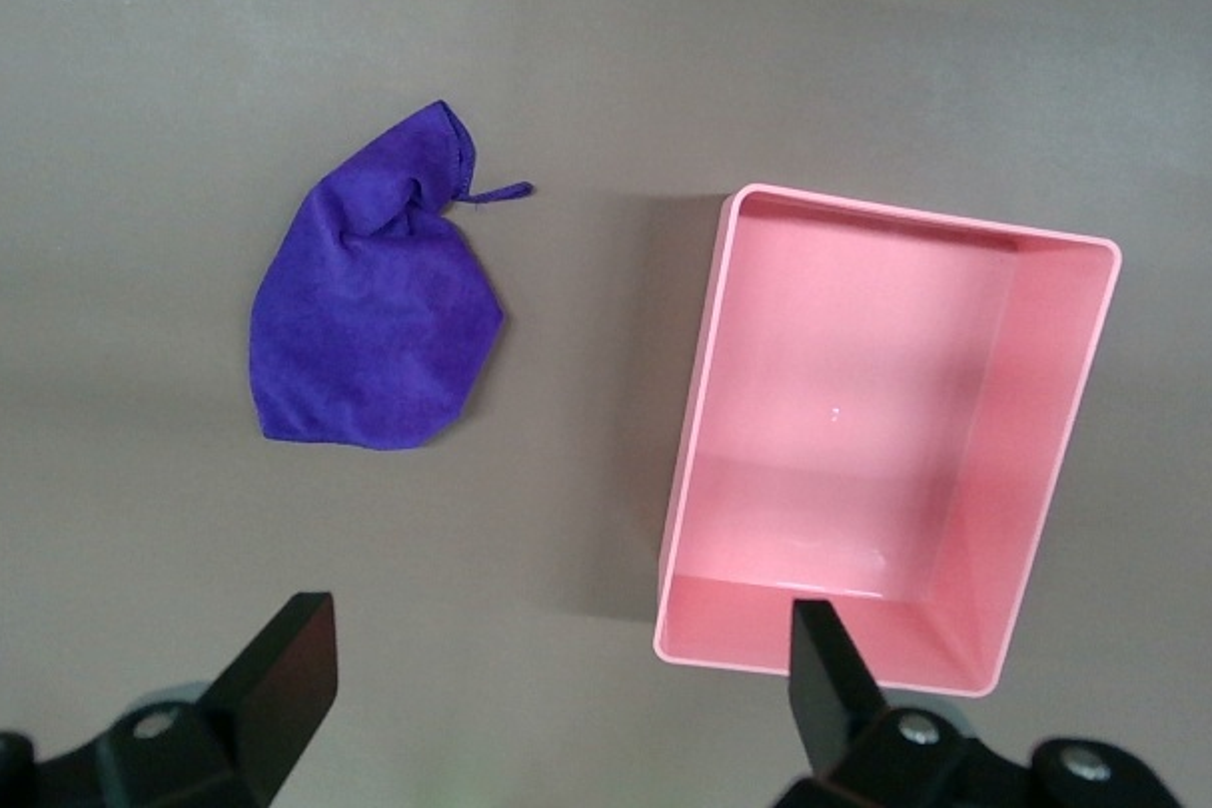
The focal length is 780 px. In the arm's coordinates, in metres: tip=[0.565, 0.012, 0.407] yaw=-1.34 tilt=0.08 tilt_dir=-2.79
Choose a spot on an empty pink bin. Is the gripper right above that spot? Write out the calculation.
Empty pink bin: at (693, 429)
Going straight down, the gripper lands at: (596, 305)
Gap right in the image ≈ 0.062 m
Gap up in the image ≈ -0.066 m
Image right, in the arm's axes = (cos(yaw), sin(yaw)) = (cos(-1.34), sin(-1.34)) = (0.229, -0.973)
Image up, in the arm's axes = (-sin(yaw), cos(yaw)) = (0.973, 0.229)
Move = gap right · image right + gap up · image up = 0.062 · (0.229, -0.973) + (-0.066) · (0.973, 0.229) = (-0.050, -0.075) m
Goal = tip + move = (0.565, 0.012) + (-0.050, -0.075) = (0.515, -0.063) m
Distance to move = √((-0.050)² + (-0.075)²) = 0.090 m
Lined up (within 0.02 m)? 0.090 ≥ 0.02, so no
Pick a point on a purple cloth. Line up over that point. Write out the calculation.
Purple cloth: at (374, 320)
Going straight down, the gripper lands at: (596, 305)
Gap right in the image ≈ -0.159 m
Gap up in the image ≈ -0.006 m
Image right, in the arm's axes = (cos(yaw), sin(yaw)) = (cos(-1.34), sin(-1.34)) = (0.229, -0.973)
Image up, in the arm's axes = (-sin(yaw), cos(yaw)) = (0.973, 0.229)
Move = gap right · image right + gap up · image up = -0.159 · (0.229, -0.973) + (-0.006) · (0.973, 0.229) = (-0.042, 0.153) m
Goal = tip + move = (0.565, 0.012) + (-0.042, 0.153) = (0.523, 0.165) m
Distance to move = √((-0.042)² + 0.153²) = 0.159 m
Lined up to begin with (within 0.02 m)? 0.159 ≥ 0.02, so no
